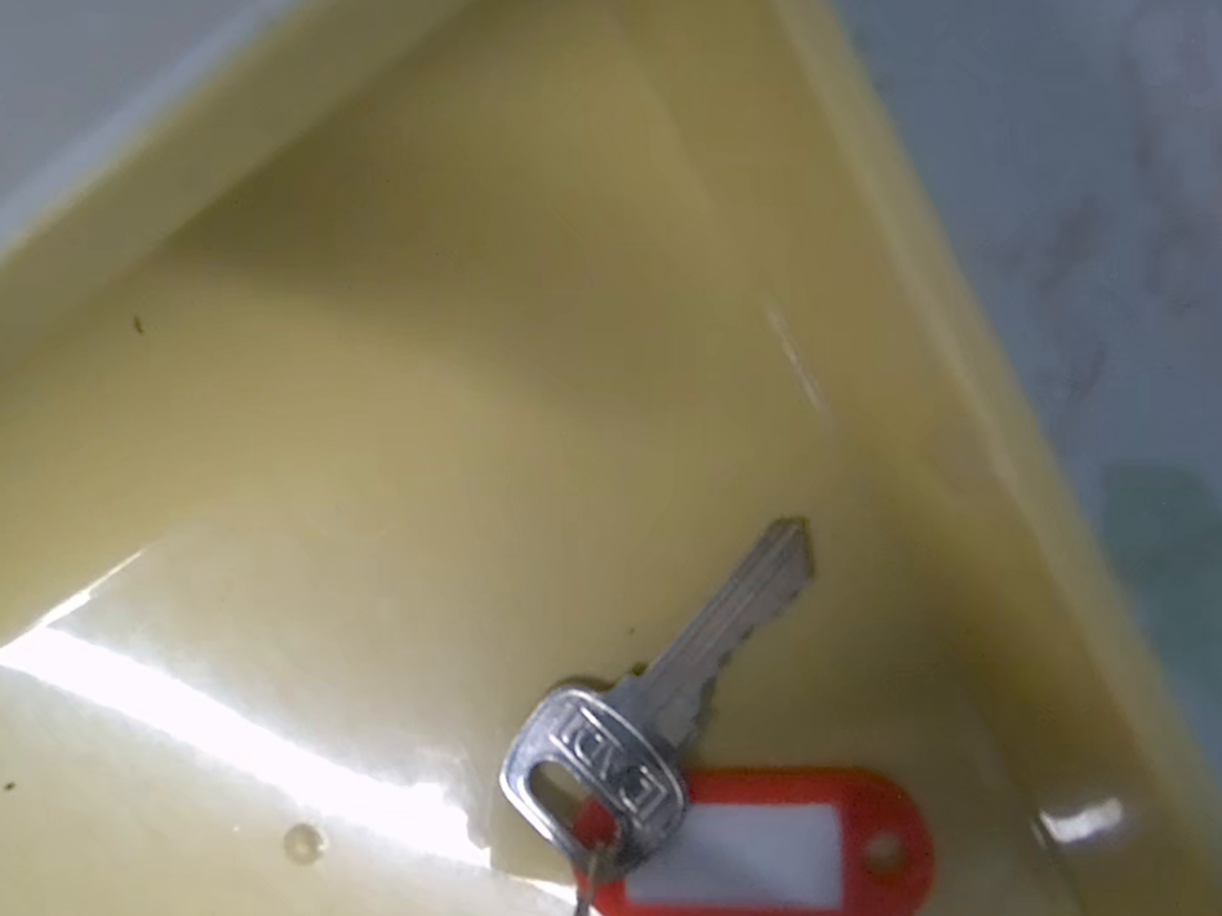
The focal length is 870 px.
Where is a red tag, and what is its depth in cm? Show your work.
Pixel: (798, 858)
Edge pixels: (653, 855), (933, 855)
Apparent size = 933 − 653 = 280 px
Real size ≈ 3.8 cm
Distance = focal length × real size / apparent size = 870 × 3.8 / 280 = 11.8 cm
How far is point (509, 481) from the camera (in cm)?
12.5
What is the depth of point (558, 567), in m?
0.125
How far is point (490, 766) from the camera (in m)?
0.131
